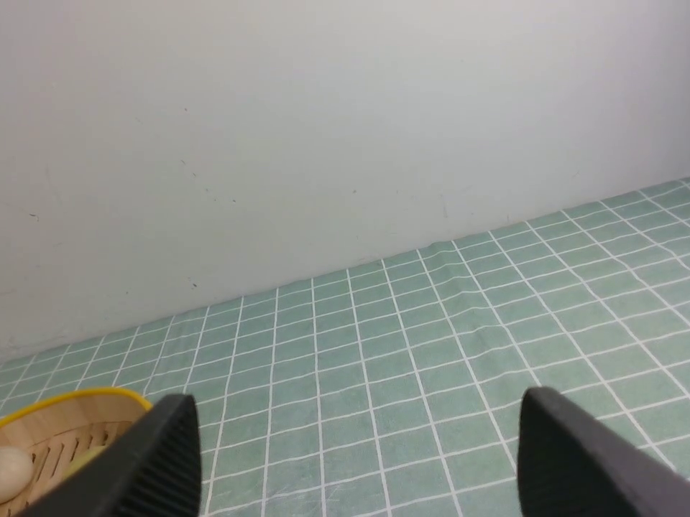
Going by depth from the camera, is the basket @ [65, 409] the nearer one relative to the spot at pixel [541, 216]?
Yes.
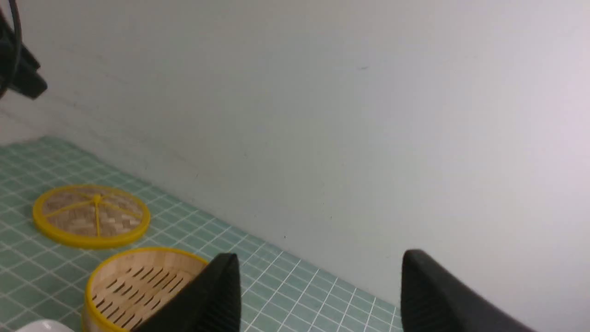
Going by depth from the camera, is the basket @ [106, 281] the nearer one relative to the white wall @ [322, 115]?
Yes.
